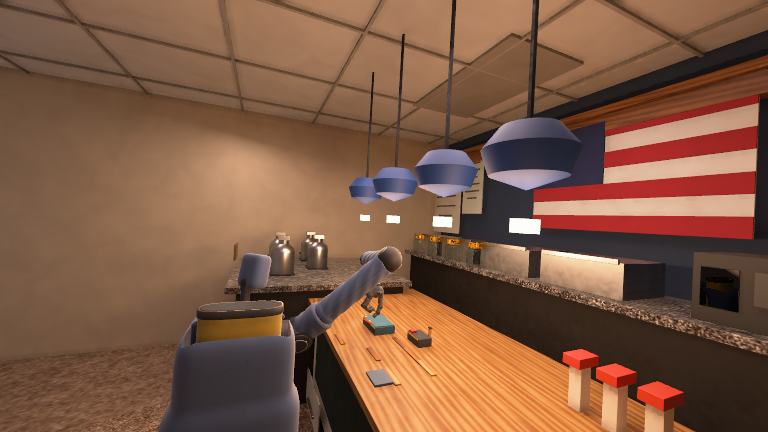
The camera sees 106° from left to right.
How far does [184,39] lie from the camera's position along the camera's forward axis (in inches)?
89.34

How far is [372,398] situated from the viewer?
3.869ft

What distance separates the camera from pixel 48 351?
3068mm

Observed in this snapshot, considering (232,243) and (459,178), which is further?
(232,243)

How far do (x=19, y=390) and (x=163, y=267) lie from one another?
1403mm

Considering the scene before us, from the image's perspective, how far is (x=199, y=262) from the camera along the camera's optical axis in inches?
141.38

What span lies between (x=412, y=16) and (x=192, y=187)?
3184 millimetres

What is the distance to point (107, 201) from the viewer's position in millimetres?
3242

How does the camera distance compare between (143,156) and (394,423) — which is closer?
(394,423)

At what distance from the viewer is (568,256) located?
6.168ft

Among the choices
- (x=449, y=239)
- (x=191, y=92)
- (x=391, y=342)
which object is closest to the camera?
(x=391, y=342)

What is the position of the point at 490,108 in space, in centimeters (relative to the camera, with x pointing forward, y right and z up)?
(327.3, 120.4, 121.5)

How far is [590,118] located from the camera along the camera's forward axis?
8.534 ft

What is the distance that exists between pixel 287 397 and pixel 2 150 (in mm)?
4175

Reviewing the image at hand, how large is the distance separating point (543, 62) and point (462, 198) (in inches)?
94.93

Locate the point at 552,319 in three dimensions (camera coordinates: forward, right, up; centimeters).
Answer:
(195.7, 113.9, -69.9)

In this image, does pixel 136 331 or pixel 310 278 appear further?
pixel 136 331

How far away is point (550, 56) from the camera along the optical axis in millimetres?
2179

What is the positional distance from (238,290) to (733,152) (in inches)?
137.99

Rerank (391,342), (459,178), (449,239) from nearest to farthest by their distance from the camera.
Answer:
(459,178), (391,342), (449,239)

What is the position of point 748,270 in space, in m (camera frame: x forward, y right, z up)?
(1.212, 1.525, -0.228)

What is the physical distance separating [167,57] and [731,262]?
3.993 metres

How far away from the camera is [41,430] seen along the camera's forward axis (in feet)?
6.819
